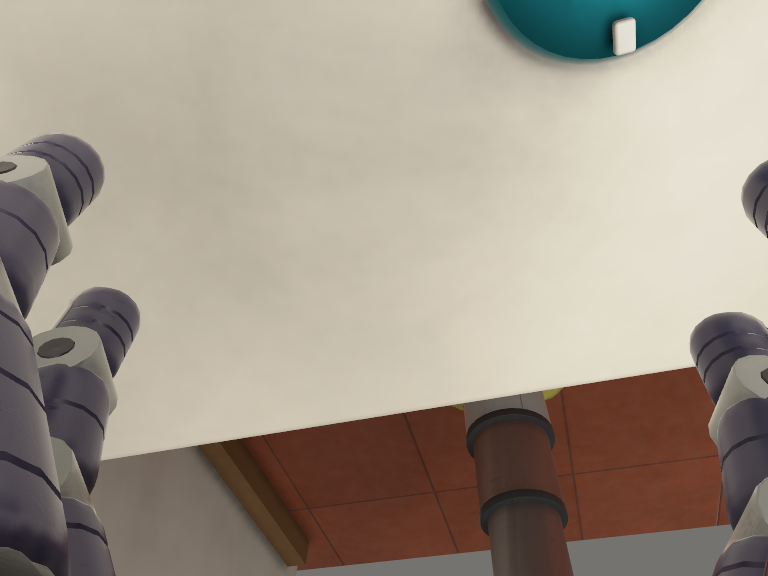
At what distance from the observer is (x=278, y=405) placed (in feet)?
1.62

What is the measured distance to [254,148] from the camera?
35.2 cm

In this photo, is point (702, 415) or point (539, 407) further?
point (702, 415)

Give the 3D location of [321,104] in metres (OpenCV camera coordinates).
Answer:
(-0.037, -0.108, 0.333)

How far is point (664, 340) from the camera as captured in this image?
43.2cm

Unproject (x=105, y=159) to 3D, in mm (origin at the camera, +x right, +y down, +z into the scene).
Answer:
(-177, -82, 360)

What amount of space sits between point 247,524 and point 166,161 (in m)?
1.74

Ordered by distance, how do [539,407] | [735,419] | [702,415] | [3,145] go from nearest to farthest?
[735,419], [3,145], [539,407], [702,415]

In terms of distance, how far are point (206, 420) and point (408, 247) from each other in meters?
0.26

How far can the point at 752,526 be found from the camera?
0.434 ft

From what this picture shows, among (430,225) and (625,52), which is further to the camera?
(430,225)

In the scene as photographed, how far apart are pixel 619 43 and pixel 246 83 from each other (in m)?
0.20

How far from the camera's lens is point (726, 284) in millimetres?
399

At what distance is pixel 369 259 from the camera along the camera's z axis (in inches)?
15.67

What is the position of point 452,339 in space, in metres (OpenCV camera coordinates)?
(0.053, 0.040, 0.440)

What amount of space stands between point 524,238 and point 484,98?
101 mm

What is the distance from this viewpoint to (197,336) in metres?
0.45

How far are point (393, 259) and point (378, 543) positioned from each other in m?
1.96

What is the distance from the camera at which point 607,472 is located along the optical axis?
1791 millimetres

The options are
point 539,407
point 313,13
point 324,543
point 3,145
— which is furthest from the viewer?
point 324,543

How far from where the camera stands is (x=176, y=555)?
1.47 metres

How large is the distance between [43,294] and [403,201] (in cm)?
28.3

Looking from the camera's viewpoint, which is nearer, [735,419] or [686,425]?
[735,419]
